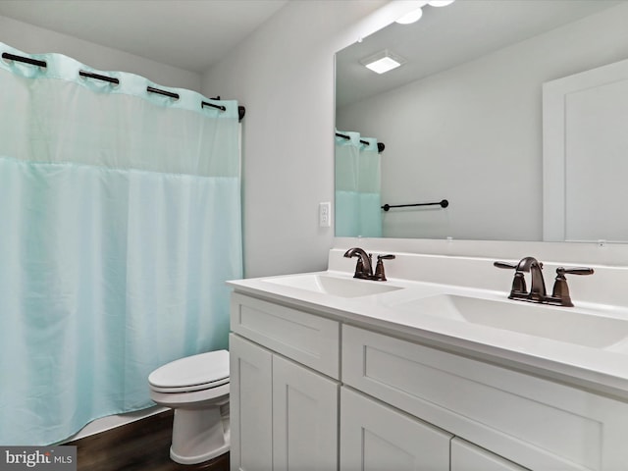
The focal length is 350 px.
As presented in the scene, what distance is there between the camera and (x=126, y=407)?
187 centimetres

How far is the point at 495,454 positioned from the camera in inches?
24.3

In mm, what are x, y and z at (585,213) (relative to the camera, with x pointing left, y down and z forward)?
(-781, -64, 994)

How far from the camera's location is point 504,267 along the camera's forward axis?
0.98m

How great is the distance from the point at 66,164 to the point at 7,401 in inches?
43.9

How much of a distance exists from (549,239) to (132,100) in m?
2.04

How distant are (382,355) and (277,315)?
16.3 inches

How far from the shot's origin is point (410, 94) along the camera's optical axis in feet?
4.66

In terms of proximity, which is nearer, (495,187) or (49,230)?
(495,187)

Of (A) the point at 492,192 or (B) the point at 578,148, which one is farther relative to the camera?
(A) the point at 492,192

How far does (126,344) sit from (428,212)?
1694 millimetres

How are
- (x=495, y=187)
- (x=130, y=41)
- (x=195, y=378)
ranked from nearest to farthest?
1. (x=495, y=187)
2. (x=195, y=378)
3. (x=130, y=41)

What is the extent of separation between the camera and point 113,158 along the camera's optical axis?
1840 millimetres

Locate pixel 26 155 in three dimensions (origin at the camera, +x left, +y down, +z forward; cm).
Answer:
(134, -37, 161)

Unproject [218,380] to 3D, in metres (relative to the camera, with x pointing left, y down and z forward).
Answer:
(0.44, 0.66, 1.58)

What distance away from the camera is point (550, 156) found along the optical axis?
41.6 inches

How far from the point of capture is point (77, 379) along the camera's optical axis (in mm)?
1733

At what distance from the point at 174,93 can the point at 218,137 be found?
1.13 feet

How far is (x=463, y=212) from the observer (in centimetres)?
126

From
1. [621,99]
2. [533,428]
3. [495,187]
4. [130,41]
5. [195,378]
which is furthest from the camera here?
[130,41]

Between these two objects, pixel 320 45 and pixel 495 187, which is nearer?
pixel 495 187

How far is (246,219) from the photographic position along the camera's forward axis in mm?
2264

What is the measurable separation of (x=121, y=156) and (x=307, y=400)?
5.32 ft
